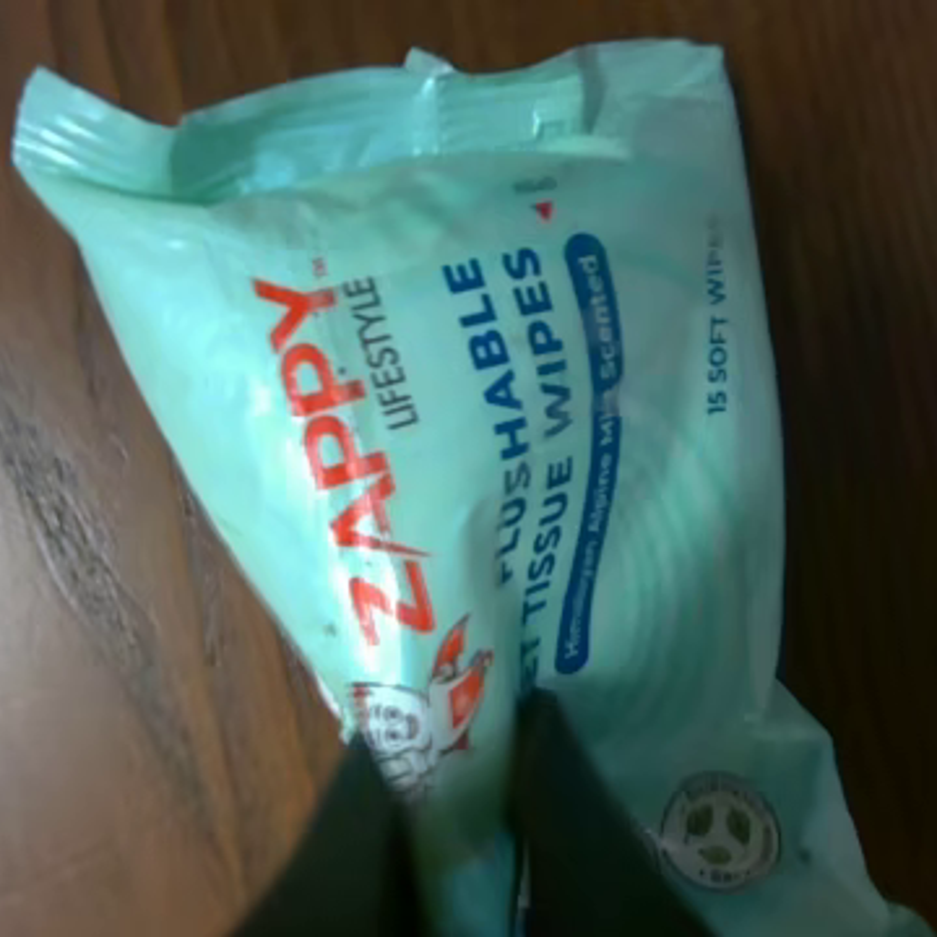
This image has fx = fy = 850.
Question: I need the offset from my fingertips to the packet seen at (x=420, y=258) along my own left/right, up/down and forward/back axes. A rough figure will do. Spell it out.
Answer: left zero centimetres, up six centimetres and forward one centimetre

